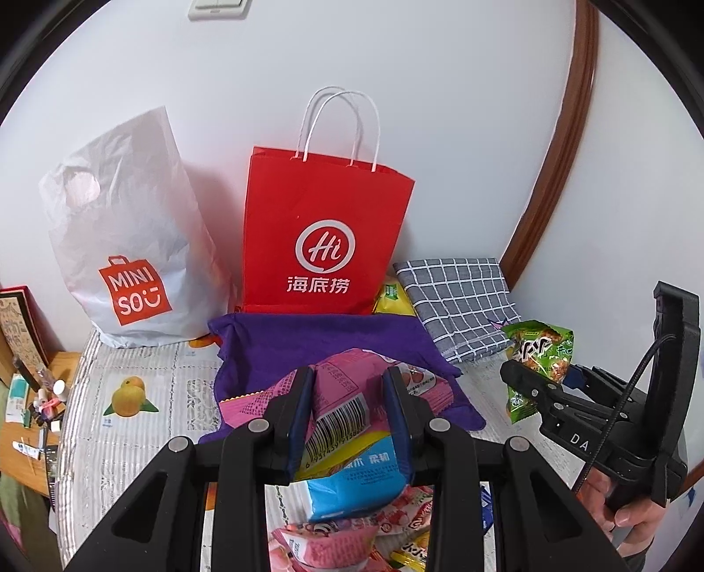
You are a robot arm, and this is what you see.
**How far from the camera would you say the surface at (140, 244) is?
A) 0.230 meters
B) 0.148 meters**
A)

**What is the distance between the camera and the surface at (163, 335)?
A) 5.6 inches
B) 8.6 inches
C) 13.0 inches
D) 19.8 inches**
C)

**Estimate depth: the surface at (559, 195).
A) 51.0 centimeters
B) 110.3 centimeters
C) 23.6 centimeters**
A)

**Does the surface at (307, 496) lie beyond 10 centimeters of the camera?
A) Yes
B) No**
A)

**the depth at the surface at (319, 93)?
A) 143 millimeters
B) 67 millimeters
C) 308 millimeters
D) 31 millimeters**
C)

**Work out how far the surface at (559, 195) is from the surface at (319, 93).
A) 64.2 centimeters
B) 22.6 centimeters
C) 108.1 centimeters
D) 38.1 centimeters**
A)

